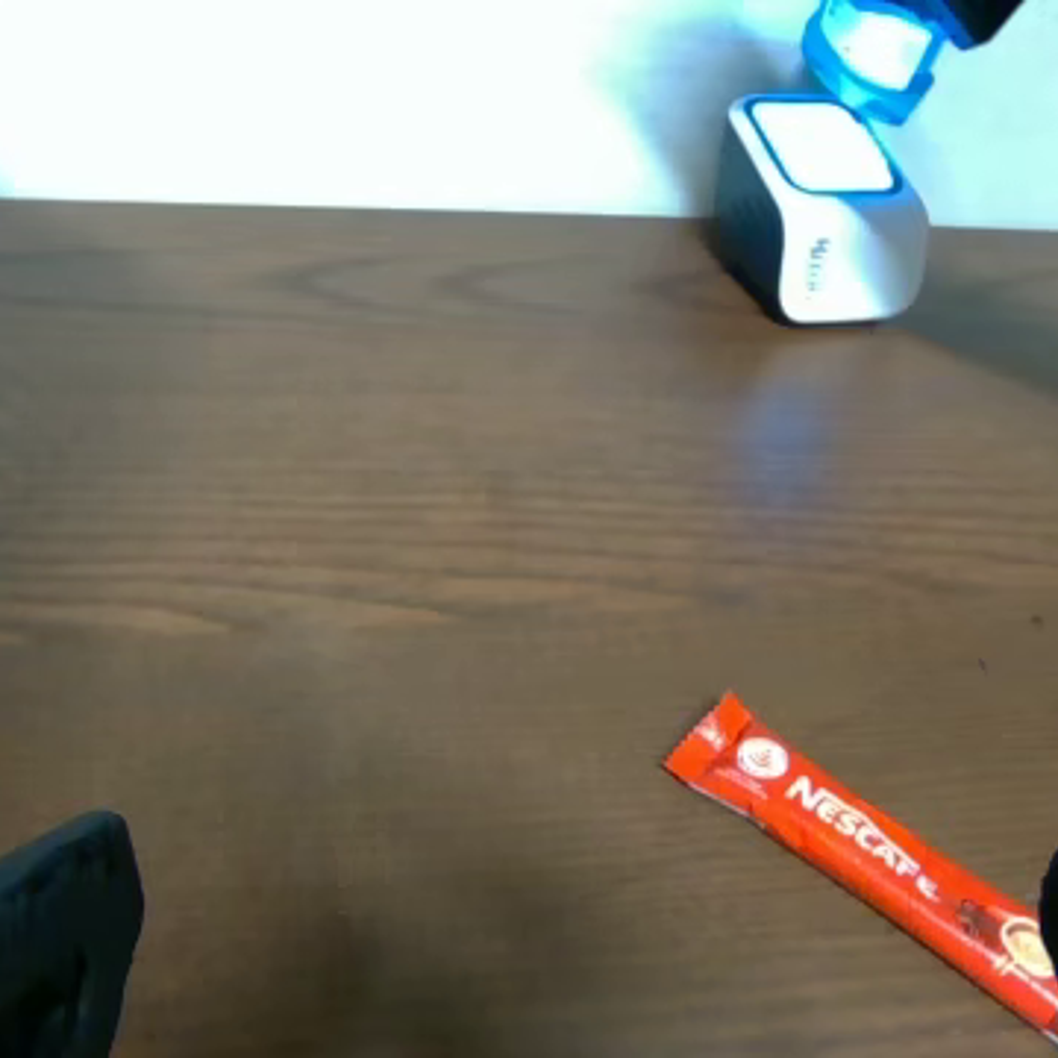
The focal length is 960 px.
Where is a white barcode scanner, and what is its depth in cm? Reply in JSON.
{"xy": [824, 230], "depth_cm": 48.4}
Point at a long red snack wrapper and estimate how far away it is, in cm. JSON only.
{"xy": [739, 765], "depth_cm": 27.9}
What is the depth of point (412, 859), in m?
0.257
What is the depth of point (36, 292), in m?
0.462
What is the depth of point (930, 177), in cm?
63.8
